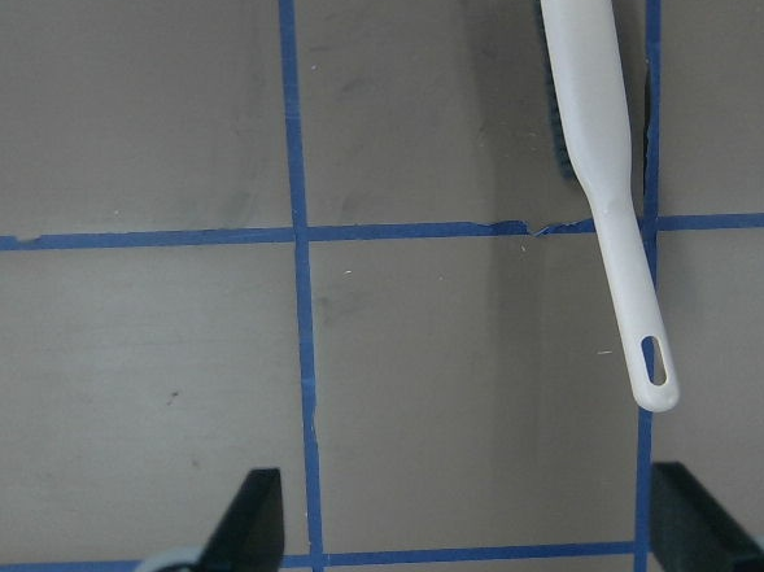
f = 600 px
How should I move, left or right, to get my gripper in line with the white brush at (577,14)?
Right
What distance along the pointing axis separates the jaws from the white brush at (577,14)?
196 mm
